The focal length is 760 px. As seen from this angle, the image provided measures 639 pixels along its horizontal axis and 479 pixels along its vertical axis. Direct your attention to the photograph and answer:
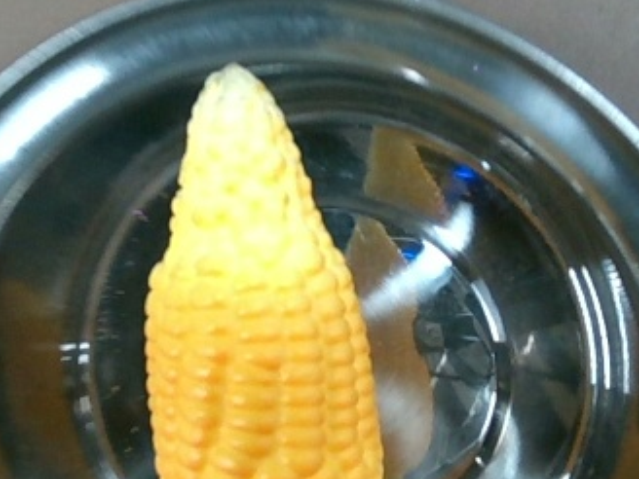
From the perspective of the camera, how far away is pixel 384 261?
0.240 meters

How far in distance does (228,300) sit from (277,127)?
34mm

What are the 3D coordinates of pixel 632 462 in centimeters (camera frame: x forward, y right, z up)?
(19.4, 8.2, -5.9)

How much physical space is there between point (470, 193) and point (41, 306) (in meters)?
0.126

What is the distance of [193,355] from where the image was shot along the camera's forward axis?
0.135 m

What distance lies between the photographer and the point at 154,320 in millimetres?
139

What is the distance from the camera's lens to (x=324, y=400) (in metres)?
0.137

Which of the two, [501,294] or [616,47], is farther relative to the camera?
[616,47]

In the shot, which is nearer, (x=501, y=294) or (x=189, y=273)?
(x=189, y=273)

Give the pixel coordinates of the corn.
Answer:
(260, 417)

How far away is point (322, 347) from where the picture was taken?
137 mm

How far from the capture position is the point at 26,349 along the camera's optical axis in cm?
21.0

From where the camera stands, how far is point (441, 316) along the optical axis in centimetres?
24.1

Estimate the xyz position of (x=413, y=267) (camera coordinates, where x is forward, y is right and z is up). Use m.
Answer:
(0.240, 0.030, -0.009)

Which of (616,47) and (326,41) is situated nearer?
(326,41)

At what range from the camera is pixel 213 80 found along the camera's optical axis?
0.483ft

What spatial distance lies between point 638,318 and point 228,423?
0.364ft

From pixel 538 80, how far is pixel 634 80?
0.417 ft
